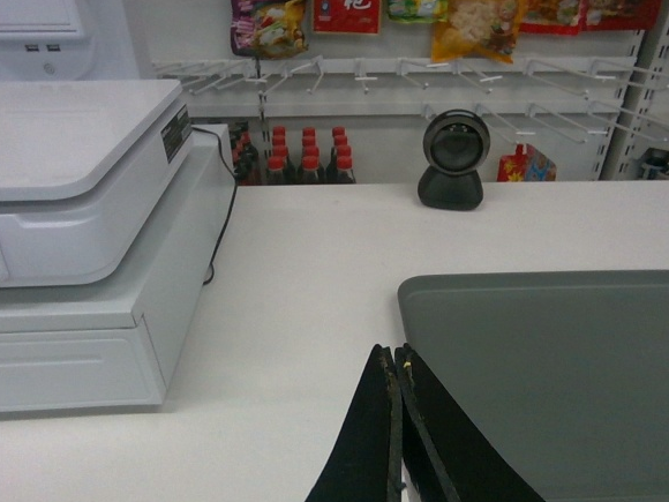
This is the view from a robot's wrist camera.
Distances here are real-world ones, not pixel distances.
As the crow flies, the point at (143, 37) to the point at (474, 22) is 0.687m.
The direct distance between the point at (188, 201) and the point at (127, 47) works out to 0.248m.
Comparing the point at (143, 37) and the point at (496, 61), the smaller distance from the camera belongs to the point at (143, 37).
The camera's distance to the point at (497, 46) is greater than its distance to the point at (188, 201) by 0.539m.
